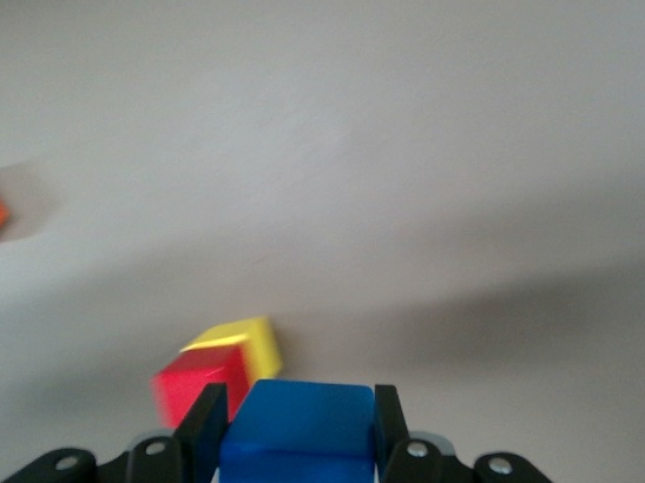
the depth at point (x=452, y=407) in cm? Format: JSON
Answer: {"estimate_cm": 36.6}
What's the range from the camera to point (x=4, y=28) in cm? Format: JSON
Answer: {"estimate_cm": 38.7}
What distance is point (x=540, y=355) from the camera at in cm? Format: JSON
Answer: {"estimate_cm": 34.5}
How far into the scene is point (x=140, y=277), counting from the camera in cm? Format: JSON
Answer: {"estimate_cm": 40.1}
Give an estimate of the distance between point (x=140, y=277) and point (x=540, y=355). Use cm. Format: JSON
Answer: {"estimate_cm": 33.6}
